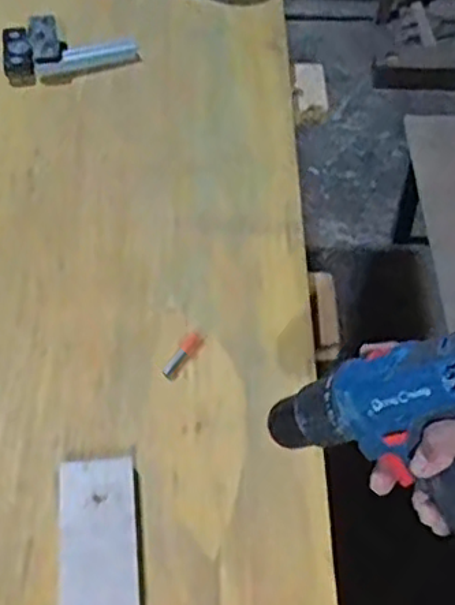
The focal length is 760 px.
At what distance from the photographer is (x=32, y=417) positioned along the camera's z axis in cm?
68.7

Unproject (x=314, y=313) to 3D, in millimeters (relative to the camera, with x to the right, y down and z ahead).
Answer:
(90, 12, 781)

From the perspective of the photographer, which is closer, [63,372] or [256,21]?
[63,372]

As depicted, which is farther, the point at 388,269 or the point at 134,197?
the point at 388,269

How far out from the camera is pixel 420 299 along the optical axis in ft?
6.008

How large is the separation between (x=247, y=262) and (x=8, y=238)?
25.5 cm

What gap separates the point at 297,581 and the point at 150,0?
32.60 inches

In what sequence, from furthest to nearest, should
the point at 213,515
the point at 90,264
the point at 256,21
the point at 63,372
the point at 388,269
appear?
the point at 388,269, the point at 256,21, the point at 90,264, the point at 63,372, the point at 213,515

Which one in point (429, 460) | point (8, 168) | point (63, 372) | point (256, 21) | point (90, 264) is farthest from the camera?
point (256, 21)

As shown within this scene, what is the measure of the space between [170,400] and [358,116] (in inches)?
66.29

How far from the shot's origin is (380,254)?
178.2 cm

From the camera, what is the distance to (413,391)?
0.465 meters

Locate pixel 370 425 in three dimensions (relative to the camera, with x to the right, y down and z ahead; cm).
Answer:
(9.3, 8.0, 48.8)

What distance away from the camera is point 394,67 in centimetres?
224.5

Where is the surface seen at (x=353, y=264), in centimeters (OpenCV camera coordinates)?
(29.4, -8.9, 178.3)

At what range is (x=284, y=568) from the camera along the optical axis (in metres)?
0.606

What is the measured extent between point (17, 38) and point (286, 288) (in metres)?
0.512

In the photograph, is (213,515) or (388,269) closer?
(213,515)

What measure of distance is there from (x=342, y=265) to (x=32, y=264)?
3.581ft

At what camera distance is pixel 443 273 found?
1.378 m

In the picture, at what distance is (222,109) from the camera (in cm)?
93.8

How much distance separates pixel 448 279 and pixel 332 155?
76.2 cm

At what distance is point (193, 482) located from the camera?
64.3 centimetres
